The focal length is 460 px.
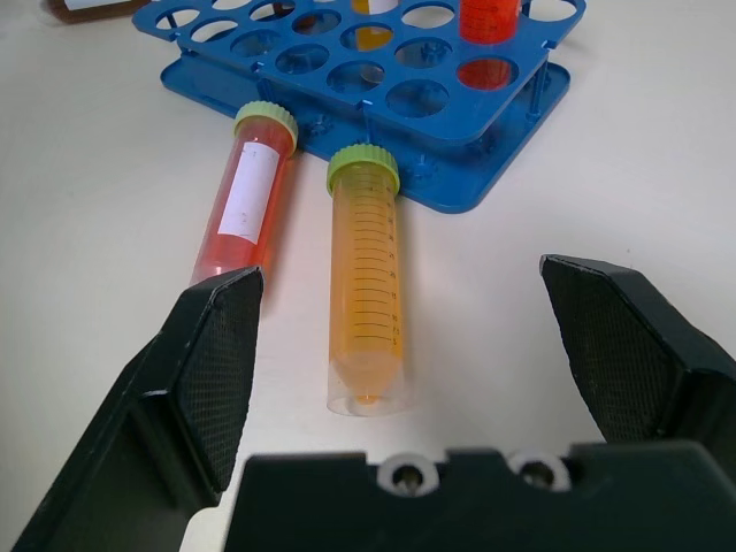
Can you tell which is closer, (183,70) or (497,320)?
(497,320)

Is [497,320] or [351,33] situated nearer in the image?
[497,320]

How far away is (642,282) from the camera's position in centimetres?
7.5

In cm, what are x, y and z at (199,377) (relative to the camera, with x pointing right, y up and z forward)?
(-2.4, -1.5, 6.7)

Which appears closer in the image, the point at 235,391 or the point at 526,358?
the point at 235,391

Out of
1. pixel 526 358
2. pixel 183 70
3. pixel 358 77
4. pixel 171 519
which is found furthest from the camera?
pixel 183 70

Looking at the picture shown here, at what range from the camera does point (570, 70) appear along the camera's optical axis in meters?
0.267

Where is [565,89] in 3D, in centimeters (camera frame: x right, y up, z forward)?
(11.4, 10.5, 25.3)

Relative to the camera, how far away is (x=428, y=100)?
222 millimetres

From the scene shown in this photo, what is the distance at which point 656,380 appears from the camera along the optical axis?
65 millimetres

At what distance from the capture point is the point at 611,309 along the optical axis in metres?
0.075

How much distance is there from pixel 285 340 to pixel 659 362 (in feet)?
0.475

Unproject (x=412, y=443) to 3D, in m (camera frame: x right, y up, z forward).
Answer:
(0.018, -0.059, 0.159)

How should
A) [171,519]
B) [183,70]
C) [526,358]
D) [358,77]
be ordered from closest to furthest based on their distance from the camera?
1. [171,519]
2. [526,358]
3. [358,77]
4. [183,70]

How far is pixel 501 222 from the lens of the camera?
21.0 cm

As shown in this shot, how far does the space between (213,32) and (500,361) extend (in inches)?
10.62

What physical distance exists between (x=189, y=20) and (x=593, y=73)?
0.265 meters

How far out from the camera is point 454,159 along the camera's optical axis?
233 mm

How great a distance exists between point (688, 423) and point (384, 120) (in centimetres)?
16.7

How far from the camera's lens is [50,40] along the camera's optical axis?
37.4 cm

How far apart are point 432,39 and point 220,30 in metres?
0.146

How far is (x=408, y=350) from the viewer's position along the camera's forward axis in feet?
0.587

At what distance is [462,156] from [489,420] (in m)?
0.134
